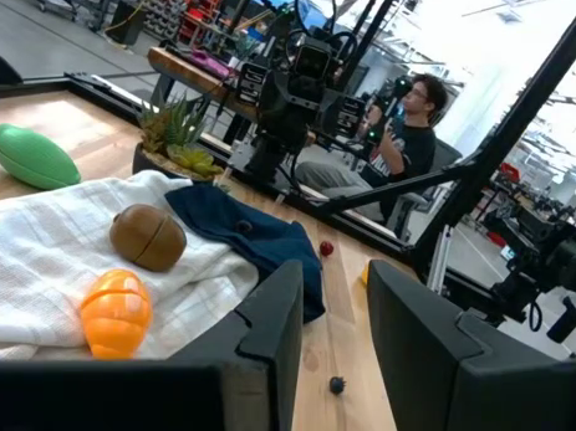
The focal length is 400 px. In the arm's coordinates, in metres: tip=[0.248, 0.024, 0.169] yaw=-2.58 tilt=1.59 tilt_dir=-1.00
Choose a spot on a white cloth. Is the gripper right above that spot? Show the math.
White cloth: pixel (8, 257)
Where the gripper would land: below the picture
Error right in the picture ≈ -0.156 m
Error up in the picture ≈ 0.149 m
Picture right, in the arm's axes = (cos(yaw), sin(yaw)) = (cos(-2.58), sin(-2.58)) = (-0.846, -0.533)
Picture up, in the arm's axes = (-sin(yaw), cos(yaw)) = (0.533, -0.846)
Move = error right × picture right + error up × picture up = -0.156 × (-0.846, -0.533) + 0.149 × (0.533, -0.846) = (0.211, -0.043) m
Goal = tip + move = (0.248, 0.024) + (0.211, -0.043) = (0.459, -0.019) m
Length of the move = √(0.211² + (-0.043)²) = 0.215 m
Lined up (within 0.02 m)? 0.215 ≥ 0.02, so no
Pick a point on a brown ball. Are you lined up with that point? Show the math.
Brown ball: pixel (146, 234)
Where the gripper would land: below the picture
Error right in the picture ≈ -0.094 m
Error up in the picture ≈ 0.230 m
Picture right, in the arm's axes = (cos(yaw), sin(yaw)) = (cos(-2.58), sin(-2.58)) = (-0.846, -0.533)
Picture up, in the arm's axes = (-sin(yaw), cos(yaw)) = (0.533, -0.846)
Move = error right × picture right + error up × picture up = -0.094 × (-0.846, -0.533) + 0.230 × (0.533, -0.846) = (0.202, -0.144) m
Goal = tip + move = (0.248, 0.024) + (0.202, -0.144) = (0.450, -0.120) m
Length of the move = √(0.202² + (-0.144)²) = 0.248 m
Lined up (within 0.02 m)? 0.248 ≥ 0.02, so no
